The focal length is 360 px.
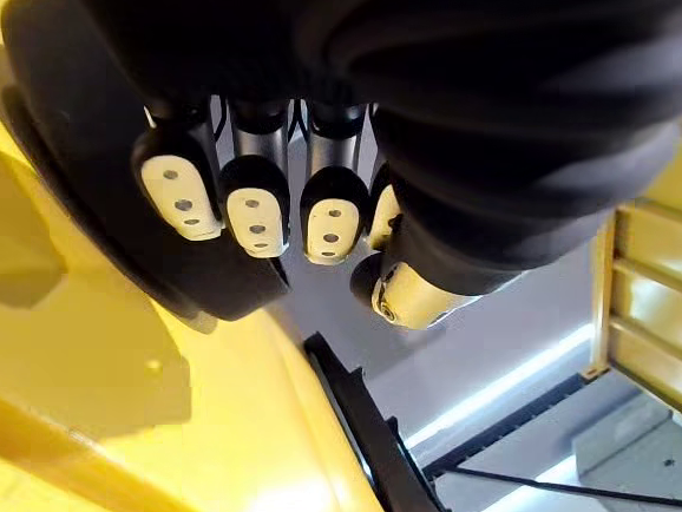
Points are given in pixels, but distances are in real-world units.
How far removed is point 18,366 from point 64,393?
10mm

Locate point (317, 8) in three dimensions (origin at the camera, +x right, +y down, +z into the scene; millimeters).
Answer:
(-3, -36, 52)

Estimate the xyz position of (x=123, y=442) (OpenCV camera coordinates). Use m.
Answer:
(-0.048, 0.041, 0.076)

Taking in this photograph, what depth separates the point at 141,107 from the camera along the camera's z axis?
136 mm

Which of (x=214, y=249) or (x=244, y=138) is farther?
(x=214, y=249)

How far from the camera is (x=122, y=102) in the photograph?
0.14 m

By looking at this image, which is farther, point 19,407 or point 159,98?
point 159,98

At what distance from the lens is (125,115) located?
5.32 inches

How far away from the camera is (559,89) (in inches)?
1.69

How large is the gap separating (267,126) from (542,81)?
0.09 m

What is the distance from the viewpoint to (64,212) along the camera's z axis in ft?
0.39

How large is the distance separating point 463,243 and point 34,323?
92mm

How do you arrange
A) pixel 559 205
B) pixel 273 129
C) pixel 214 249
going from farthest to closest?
pixel 214 249, pixel 273 129, pixel 559 205

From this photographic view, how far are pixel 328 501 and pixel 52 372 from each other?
0.557 ft

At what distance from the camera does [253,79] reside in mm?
70

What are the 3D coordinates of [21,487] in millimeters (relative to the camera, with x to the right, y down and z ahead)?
(-52, 38, 55)

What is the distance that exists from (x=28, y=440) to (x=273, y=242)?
0.08 meters

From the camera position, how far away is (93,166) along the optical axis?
0.13 meters

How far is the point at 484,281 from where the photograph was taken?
0.08 m

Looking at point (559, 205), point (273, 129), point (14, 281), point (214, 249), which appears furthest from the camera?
point (214, 249)

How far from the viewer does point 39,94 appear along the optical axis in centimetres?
12.9

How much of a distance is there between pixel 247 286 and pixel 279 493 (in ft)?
0.29

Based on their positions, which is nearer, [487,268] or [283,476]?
[487,268]
